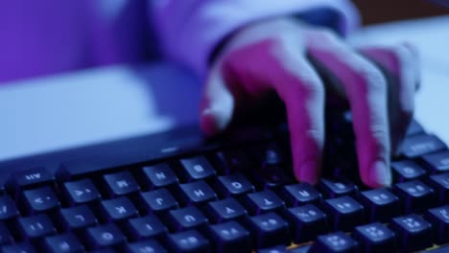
The camera sees the keycap at (x=29, y=179) at a depth of fifty-one centimetres.
The nearer to the camera, of point (x=53, y=6) and point (x=211, y=131), is point (x=211, y=131).
From the viewpoint of this photo, point (x=52, y=23) is seventy-six centimetres away.
The z-distance from the camera to point (x=41, y=36) is seventy-six centimetres.
The estimated distance from the keycap at (x=29, y=179) to point (x=52, y=23) is twenty-six centimetres.
